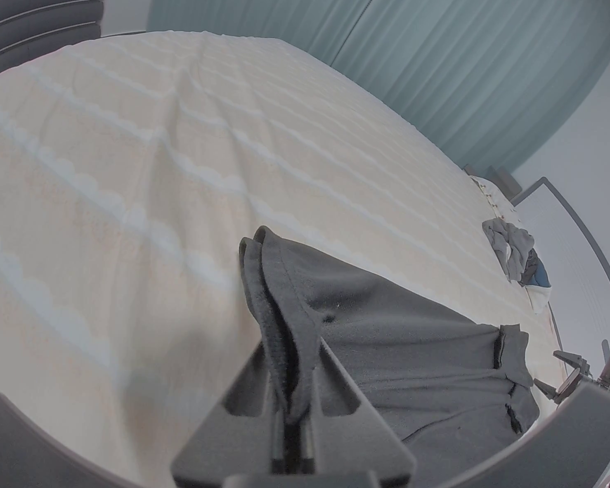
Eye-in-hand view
How far would I have to move to get from the surface at (x=172, y=406) to the surface at (x=173, y=112) in a straight line in millimetres? Answer: 251 mm.
What's the distance to the surface at (x=146, y=57) from the camera position in millimetres? Answer: 208 mm.
Camera-to-surface at (x=173, y=112) range in millimetres? Answer: 176 mm.
Which is farther out, the surface at (x=419, y=153) or the surface at (x=174, y=276)? Answer: The surface at (x=419, y=153).
